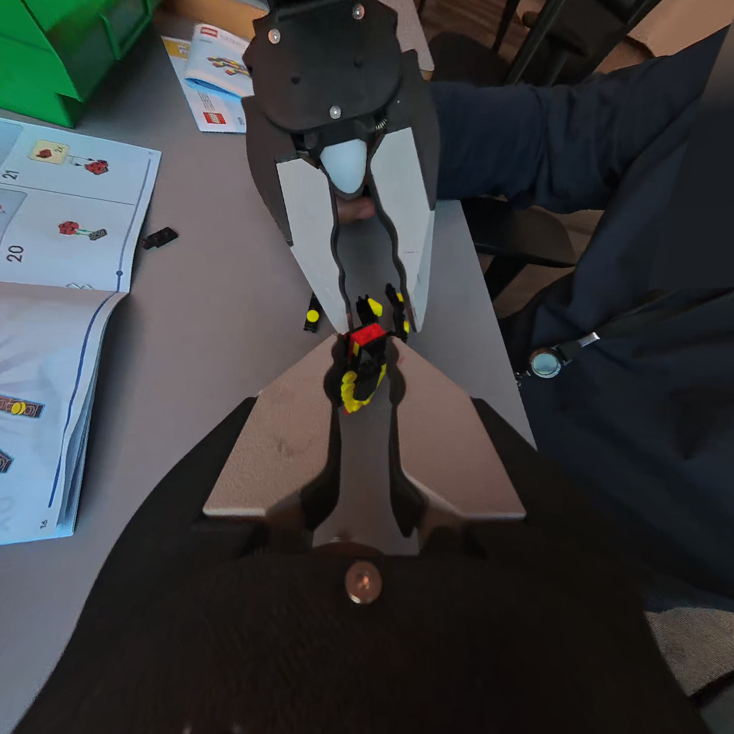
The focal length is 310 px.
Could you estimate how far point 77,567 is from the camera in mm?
132

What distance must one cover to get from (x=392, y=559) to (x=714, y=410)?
0.276m

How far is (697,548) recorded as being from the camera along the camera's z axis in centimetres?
21.6

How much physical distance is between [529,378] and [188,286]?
30.5 cm

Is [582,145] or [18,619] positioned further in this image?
[582,145]

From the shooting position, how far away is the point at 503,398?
0.788ft

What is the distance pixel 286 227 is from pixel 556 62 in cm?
130.5

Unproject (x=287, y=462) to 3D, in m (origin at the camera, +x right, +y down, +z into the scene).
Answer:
(-0.019, 0.023, 0.074)

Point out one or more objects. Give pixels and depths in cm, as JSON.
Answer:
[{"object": "green bin", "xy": [47, 51], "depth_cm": 17.8}, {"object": "open instruction booklet", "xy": [59, 246], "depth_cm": 18.1}, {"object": "grey table", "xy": [222, 357], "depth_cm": 18.7}, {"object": "smaller booklet", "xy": [216, 79], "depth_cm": 27.8}]

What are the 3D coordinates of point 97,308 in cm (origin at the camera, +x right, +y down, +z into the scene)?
(-14.3, -3.1, 16.4)

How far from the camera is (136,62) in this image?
269mm

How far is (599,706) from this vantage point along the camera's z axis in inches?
1.52

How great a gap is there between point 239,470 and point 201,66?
0.380 meters

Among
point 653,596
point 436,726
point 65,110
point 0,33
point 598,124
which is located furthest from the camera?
point 598,124

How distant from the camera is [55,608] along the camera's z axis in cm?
12.5

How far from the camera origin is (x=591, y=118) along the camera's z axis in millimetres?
317

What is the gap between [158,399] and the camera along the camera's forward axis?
0.167m

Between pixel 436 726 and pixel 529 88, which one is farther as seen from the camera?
pixel 529 88
